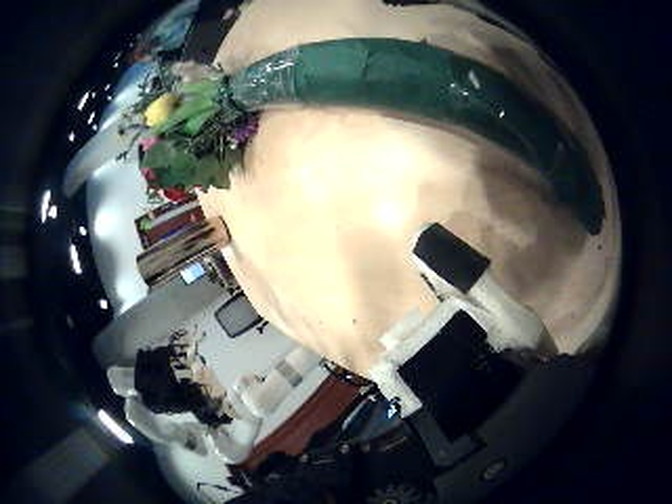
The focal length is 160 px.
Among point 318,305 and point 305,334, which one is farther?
point 305,334

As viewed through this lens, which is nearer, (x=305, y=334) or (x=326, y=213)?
(x=326, y=213)

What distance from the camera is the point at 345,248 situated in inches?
6.18

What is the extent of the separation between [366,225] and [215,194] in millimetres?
449

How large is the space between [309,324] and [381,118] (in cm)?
35.4

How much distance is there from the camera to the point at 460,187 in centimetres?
7.5

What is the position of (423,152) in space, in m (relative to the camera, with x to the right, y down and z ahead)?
(0.055, -0.058, 0.079)

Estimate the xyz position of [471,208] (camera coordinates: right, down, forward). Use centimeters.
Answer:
(8.5, -2.4, 7.5)

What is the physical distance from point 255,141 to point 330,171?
0.421 ft

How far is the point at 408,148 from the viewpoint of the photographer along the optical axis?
0.273 ft

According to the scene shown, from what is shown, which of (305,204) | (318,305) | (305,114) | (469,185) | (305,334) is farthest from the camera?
(305,334)

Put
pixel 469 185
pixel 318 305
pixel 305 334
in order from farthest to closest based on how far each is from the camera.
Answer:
pixel 305 334, pixel 318 305, pixel 469 185

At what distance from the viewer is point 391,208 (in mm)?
110

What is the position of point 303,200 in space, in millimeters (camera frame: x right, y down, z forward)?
(-30, -50, 163)

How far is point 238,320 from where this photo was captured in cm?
165.4

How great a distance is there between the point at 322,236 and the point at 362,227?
0.051m

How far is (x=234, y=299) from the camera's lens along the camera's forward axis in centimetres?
170.6

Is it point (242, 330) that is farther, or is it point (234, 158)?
point (242, 330)

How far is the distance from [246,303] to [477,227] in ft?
7.012

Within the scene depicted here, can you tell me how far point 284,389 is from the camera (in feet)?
1.224

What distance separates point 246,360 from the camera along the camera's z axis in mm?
1593

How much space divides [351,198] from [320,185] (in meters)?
0.035

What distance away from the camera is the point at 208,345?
156.8 centimetres
